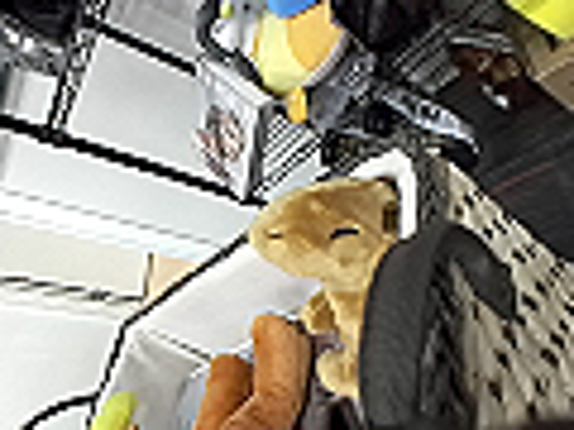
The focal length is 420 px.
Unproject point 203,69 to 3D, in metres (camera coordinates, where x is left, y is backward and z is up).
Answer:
(0.155, -0.785, 0.272)

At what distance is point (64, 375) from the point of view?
277.2 cm

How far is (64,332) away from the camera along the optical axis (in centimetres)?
284.7

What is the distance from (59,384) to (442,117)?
2.912 metres

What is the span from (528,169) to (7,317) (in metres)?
2.993

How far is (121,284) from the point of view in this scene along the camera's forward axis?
10.400 ft

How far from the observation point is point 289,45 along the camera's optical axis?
706 mm

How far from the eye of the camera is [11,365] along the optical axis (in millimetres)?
2613

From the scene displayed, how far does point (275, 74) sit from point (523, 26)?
45.3 cm

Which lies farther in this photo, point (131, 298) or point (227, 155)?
point (131, 298)

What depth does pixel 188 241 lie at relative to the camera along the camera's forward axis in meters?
2.039

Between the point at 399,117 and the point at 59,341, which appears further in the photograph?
the point at 59,341

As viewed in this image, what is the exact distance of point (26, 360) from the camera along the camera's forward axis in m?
2.667

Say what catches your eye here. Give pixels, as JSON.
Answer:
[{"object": "tan plush toy", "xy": [327, 241]}]

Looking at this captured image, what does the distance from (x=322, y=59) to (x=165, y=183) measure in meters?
1.072

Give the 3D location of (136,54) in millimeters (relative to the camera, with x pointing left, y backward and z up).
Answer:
(398, -1119, 425)

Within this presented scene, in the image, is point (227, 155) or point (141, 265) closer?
point (227, 155)

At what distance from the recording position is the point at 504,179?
42.20 inches
